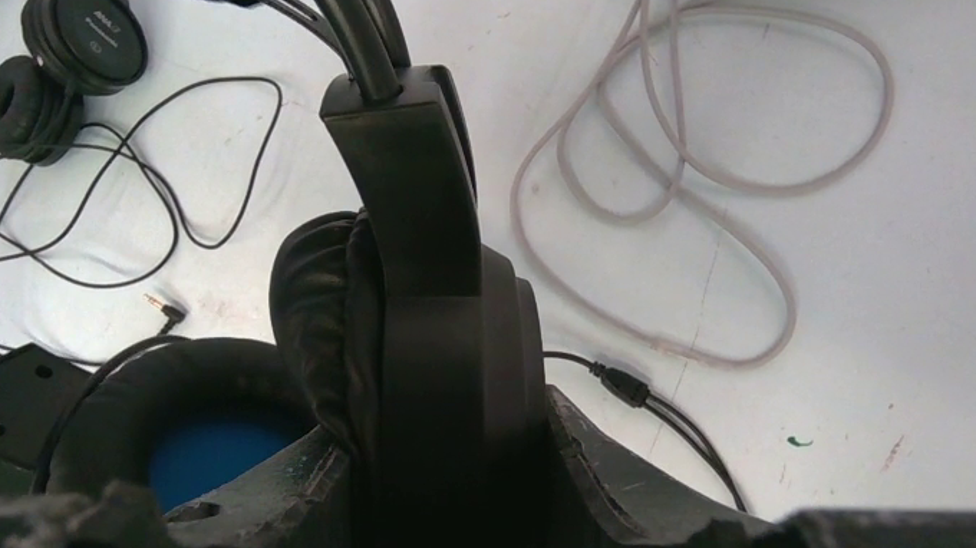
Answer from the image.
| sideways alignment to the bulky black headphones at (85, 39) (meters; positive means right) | -0.24 |
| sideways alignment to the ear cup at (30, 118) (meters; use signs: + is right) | -0.28 |
